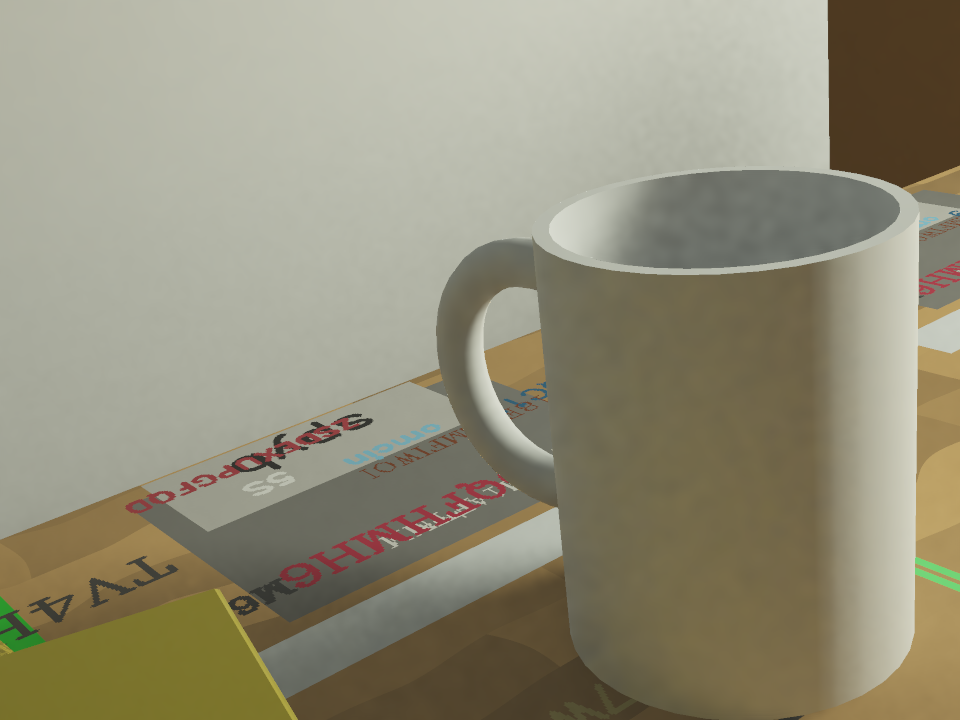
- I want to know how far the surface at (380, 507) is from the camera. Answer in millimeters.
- Roughly 323 mm.
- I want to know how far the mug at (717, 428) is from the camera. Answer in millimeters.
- Roughly 214 mm.
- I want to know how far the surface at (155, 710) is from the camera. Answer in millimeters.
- Roughly 136 mm.
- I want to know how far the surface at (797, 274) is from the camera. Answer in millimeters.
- Roughly 204 mm.
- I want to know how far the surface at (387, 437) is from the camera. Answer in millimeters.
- Roughly 361 mm.
